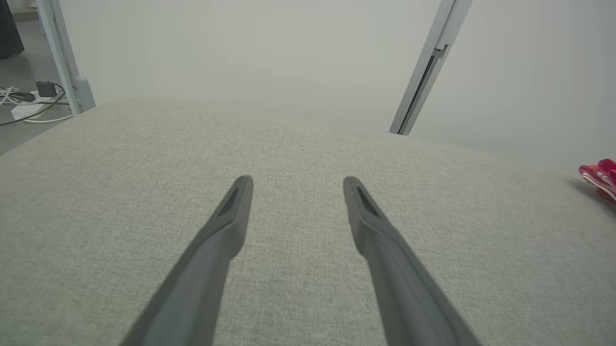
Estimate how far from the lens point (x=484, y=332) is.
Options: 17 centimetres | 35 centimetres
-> 17 centimetres
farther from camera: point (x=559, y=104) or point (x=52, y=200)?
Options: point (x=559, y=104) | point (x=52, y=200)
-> point (x=559, y=104)
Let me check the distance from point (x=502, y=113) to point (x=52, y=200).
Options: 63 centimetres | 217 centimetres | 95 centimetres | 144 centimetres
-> 95 centimetres
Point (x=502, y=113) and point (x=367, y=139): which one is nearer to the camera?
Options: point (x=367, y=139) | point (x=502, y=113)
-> point (x=367, y=139)
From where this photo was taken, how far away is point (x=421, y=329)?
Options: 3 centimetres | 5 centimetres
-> 5 centimetres
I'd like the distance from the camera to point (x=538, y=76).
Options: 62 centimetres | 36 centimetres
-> 62 centimetres
